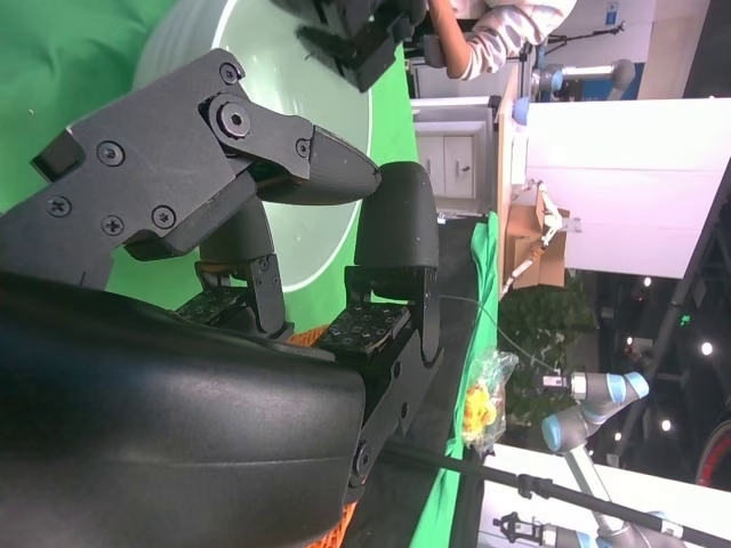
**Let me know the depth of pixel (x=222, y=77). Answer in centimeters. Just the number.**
8.9

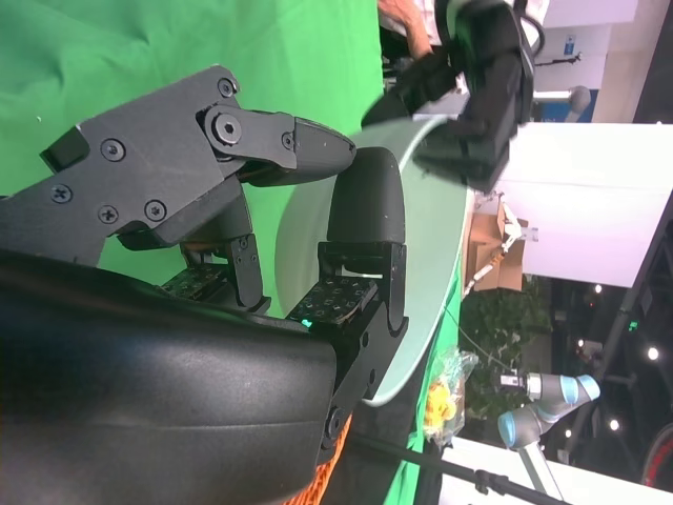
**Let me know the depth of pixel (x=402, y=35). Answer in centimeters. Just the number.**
115.1

